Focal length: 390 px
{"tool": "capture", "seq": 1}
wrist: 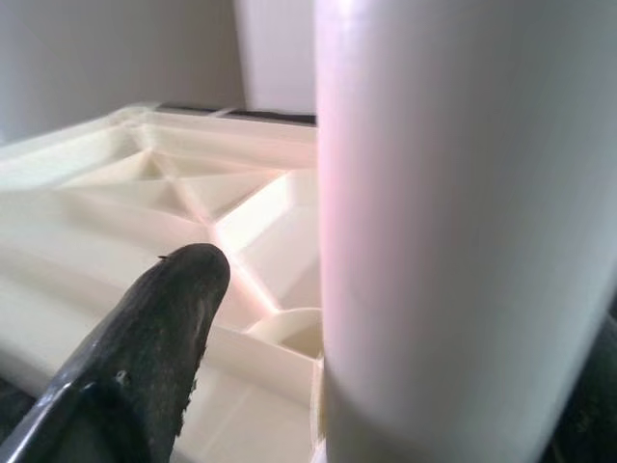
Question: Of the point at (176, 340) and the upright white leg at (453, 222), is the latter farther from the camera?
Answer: no

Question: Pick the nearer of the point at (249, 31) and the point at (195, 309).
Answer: the point at (195, 309)

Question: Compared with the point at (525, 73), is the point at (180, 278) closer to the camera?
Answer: no

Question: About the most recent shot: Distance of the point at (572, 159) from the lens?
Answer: 4.7 cm

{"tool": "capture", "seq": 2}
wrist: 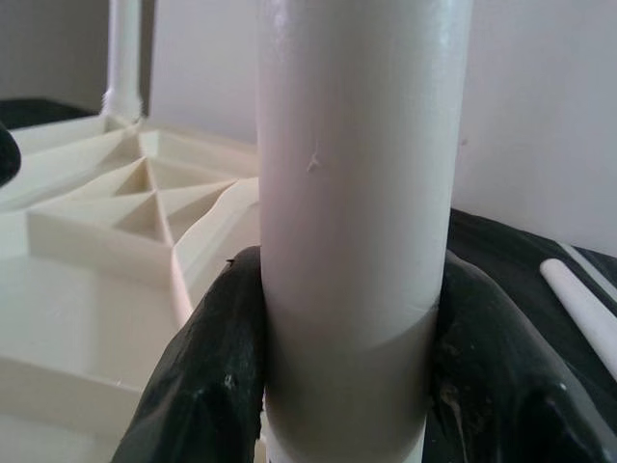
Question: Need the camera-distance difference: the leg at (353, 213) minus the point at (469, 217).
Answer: -50.6 cm

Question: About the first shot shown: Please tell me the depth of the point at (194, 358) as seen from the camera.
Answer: 7.2 cm

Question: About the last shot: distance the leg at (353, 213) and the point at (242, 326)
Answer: 2.6 cm

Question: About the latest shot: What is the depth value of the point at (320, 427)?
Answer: 7.2 cm

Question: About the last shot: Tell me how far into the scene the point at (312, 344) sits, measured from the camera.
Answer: 6.7 cm

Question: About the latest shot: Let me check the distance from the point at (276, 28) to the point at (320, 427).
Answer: 7.0 cm

